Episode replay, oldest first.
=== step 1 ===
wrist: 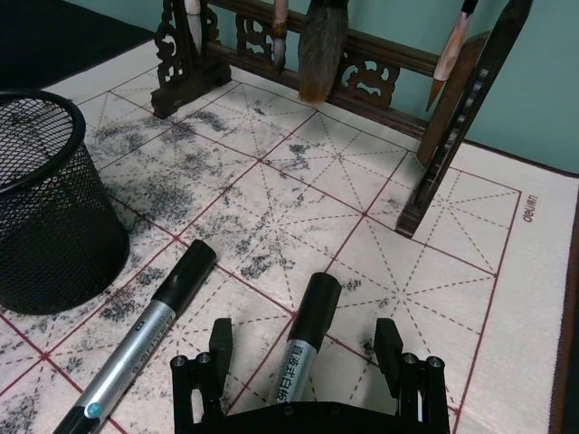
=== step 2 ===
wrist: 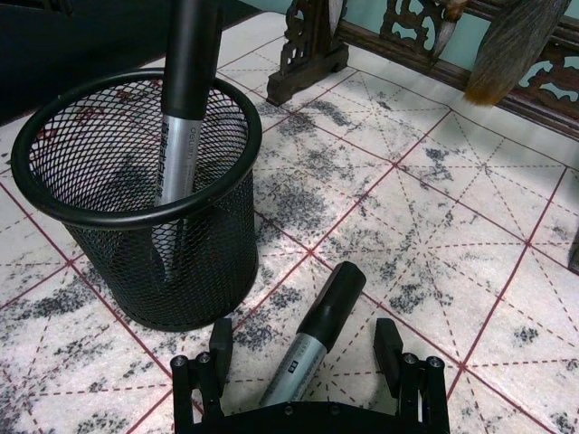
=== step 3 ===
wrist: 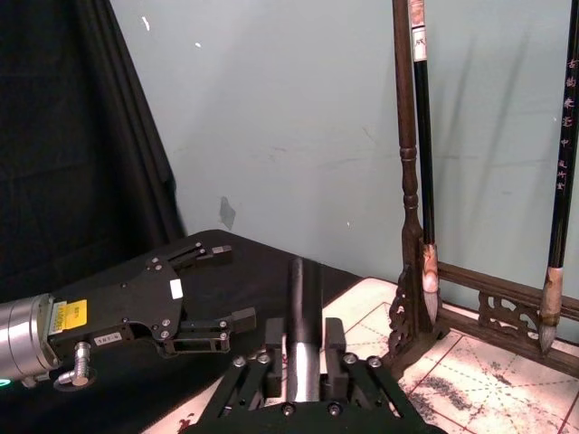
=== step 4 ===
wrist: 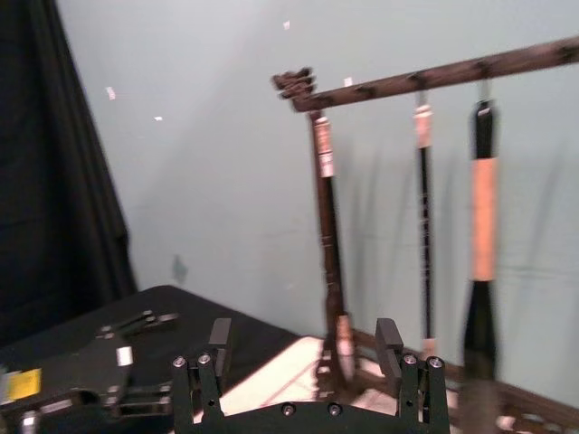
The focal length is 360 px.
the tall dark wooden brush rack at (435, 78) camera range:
0.237 m
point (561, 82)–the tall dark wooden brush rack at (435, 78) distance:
0.128 m
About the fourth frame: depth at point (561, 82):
0.282 m
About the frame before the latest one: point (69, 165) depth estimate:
0.777 m
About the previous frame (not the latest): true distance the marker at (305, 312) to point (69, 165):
0.801 m
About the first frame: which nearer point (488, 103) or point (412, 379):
point (412, 379)
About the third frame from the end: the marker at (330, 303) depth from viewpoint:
0.176 m
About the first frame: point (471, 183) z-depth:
0.302 m
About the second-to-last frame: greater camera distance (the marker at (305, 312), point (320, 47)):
point (320, 47)
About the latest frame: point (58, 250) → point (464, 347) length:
0.893 m
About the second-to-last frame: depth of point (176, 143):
0.804 m
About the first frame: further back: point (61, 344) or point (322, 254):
point (322, 254)
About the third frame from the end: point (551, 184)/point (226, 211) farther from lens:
point (551, 184)
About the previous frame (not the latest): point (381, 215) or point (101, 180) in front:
point (381, 215)
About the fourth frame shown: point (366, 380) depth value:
0.358 m
